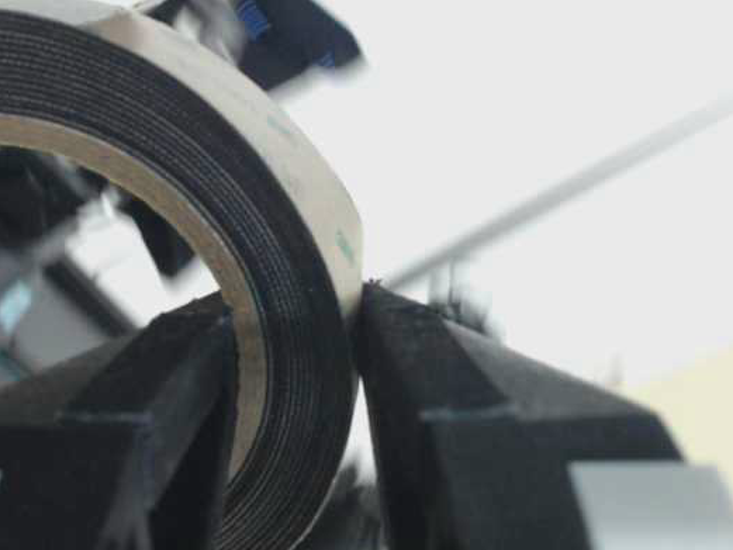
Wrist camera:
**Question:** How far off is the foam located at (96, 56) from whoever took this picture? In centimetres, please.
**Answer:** 12.0 cm

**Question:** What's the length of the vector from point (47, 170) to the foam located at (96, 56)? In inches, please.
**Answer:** 23.2 in

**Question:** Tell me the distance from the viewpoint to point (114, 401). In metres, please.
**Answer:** 0.099 m

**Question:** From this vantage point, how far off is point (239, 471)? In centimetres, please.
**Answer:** 14.7 cm

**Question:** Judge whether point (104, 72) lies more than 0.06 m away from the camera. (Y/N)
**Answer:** Y

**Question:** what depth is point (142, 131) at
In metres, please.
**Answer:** 0.124 m

